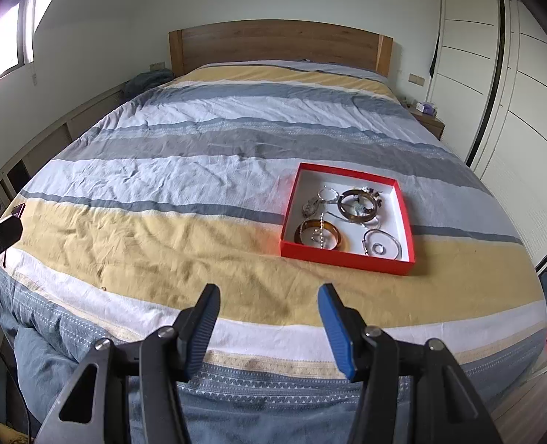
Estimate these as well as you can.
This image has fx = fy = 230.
Prompt: Tell me if the surface at (155, 212) is nearer to the camera than 63 cm.
Response: yes

Prompt: Tell me if the surface at (162, 138) is nearer to the camera than 82 cm.
Response: yes

Prompt: Tell me if the surface at (273, 115) is nearer to the camera than 100 cm.
Response: yes

Prompt: Tell me if the surface at (230, 201) is nearer to the camera than 30 cm.
Response: no

Prompt: Tell me if the surface at (191, 371) is nearer to the camera than 3 cm.
Response: no

Prompt: Tell me if the surface at (358, 80) is nearer to the camera than 55 cm.
Response: no

Prompt: The surface at (191, 371) to the surface at (230, 201), how far? (Unit: cm) Round it.
Response: 36 cm

